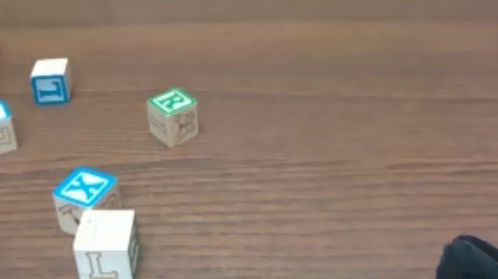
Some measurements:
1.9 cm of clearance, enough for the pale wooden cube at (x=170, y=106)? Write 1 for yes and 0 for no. 0
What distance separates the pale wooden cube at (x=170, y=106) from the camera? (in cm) Approximately 41.4 cm.
